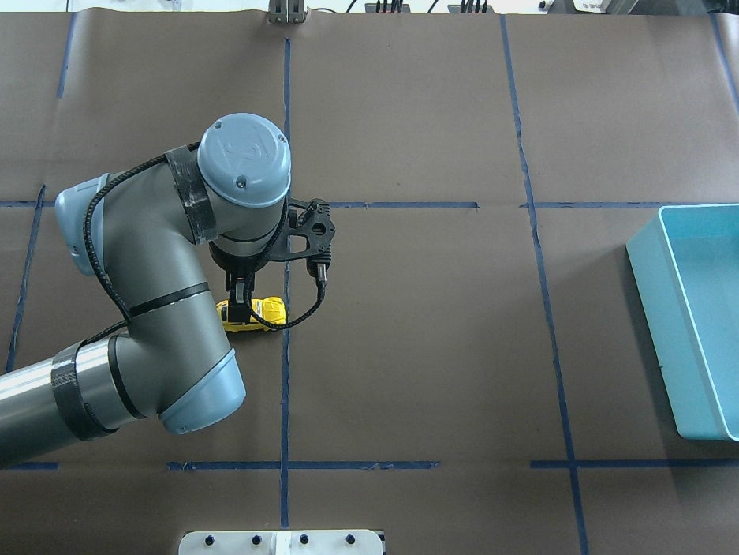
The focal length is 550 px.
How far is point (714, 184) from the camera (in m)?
0.919
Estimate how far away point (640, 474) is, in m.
0.759
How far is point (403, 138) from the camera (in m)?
0.942
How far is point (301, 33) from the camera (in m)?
1.022
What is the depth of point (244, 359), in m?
0.808
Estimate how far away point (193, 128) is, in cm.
94.6
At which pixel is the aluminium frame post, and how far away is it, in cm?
(285, 5), 99.2 cm
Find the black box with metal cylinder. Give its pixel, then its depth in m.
(587, 0), 1.098 m
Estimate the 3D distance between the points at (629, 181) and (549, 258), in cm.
21.6
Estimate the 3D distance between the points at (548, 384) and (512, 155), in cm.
38.4
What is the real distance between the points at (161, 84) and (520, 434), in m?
0.814
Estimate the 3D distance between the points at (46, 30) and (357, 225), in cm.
68.7
